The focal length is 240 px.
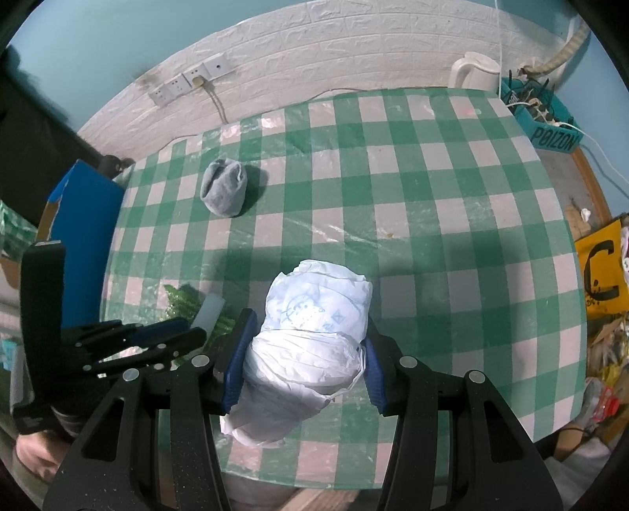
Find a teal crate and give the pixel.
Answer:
(542,117)

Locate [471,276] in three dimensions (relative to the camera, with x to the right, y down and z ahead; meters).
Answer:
(0.145, 0.019, 0.174)

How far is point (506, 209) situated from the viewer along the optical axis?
0.567ft

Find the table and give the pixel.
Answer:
(432, 196)

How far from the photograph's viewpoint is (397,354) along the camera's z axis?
0.082 metres

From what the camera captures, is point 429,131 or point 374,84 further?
point 374,84

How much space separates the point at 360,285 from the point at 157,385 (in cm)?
8.6

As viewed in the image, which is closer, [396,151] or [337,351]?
[337,351]

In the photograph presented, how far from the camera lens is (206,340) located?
0.189 m

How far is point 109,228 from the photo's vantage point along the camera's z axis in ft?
0.969

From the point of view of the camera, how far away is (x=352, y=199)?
0.229 metres

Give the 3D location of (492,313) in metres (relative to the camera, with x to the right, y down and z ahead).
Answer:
(0.161, 0.050, 0.157)

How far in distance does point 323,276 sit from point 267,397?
52 mm

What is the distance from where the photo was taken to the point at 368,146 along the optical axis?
0.238 m

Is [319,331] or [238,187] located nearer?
[319,331]

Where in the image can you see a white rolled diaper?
(310, 326)

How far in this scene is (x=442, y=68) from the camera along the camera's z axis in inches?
21.66

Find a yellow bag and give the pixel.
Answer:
[601,271]

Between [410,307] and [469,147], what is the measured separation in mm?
188

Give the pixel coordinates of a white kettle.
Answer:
(474, 72)

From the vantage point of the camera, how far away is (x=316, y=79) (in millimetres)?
669

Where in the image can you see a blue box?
(82, 235)

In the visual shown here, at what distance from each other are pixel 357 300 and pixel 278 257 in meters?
0.148
